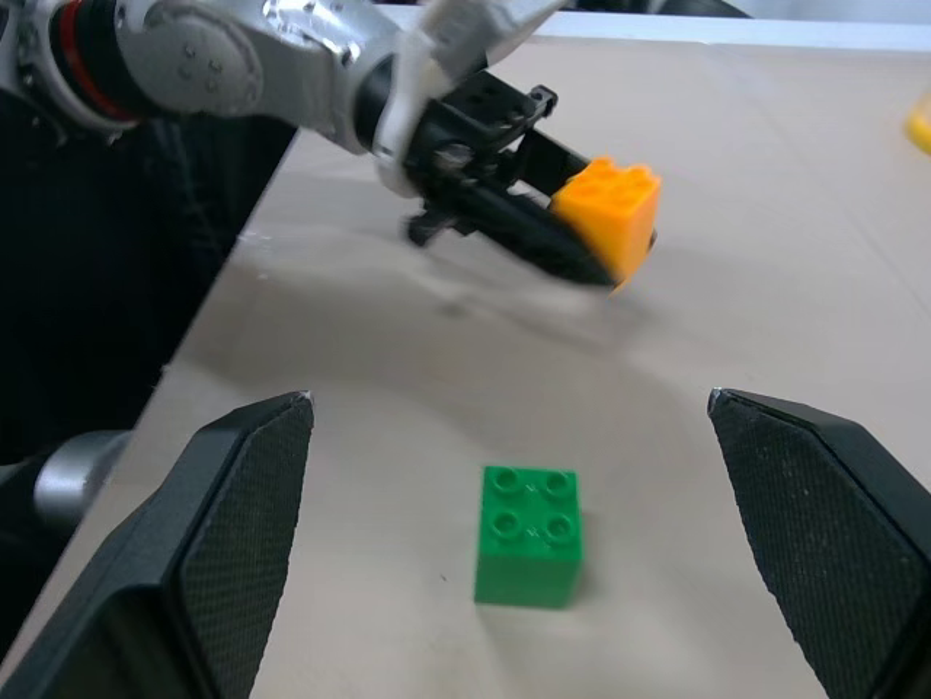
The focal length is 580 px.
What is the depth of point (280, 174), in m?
0.411
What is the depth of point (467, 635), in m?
0.186
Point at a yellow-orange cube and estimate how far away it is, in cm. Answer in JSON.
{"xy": [610, 211], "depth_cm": 23.1}
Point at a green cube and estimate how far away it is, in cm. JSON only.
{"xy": [531, 535], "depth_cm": 17.2}
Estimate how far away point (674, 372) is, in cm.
27.1
